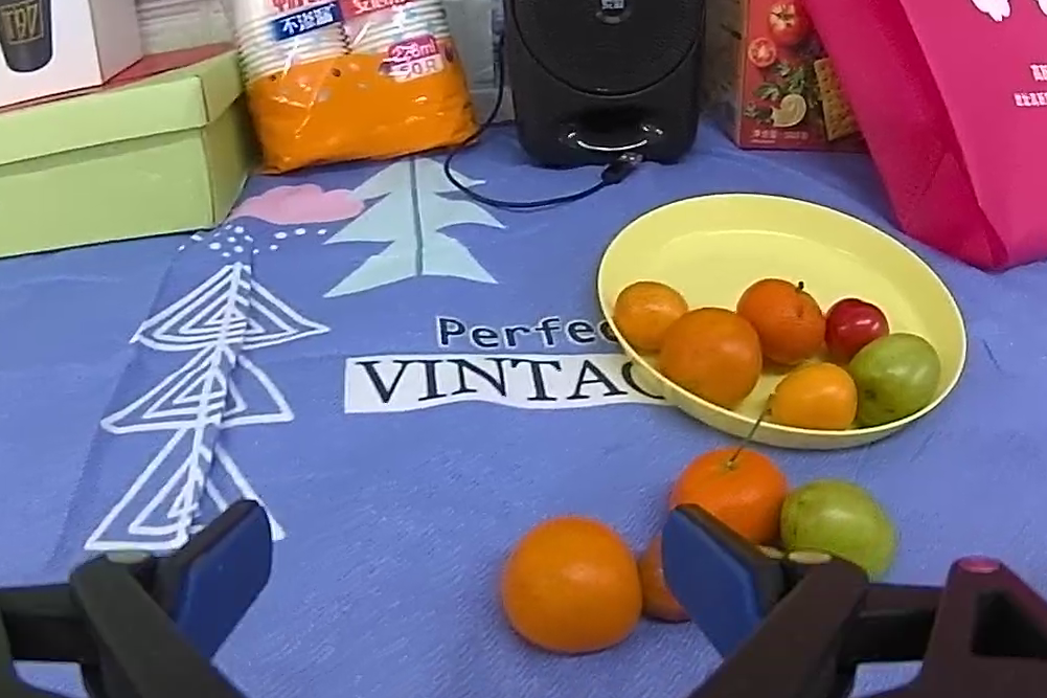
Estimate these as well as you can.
the big orange seen at 571,597 is the destination; in depth from the camera, the woven blue cloth seen at 48,408 goes closer
From the camera's view, relative to the big orange seen at 571,597, the woven blue cloth seen at 48,408 is on the left.
In the camera's frame, moving the yellow plate seen at 705,247 to where the woven blue cloth seen at 48,408 is takes 12.6 in to the left, 3.2 in down and 3.4 in back.
In this photo, the way the big orange seen at 571,597 must go, left or right, to reach the red tomato-print carton seen at 769,77 is right.
In image terms, the vertical direction the red tomato-print carton seen at 769,77 must move to reach the big orange seen at 571,597 is down.
the red tomato-print carton seen at 769,77 is the destination; in depth from the camera, the woven blue cloth seen at 48,408 goes farther
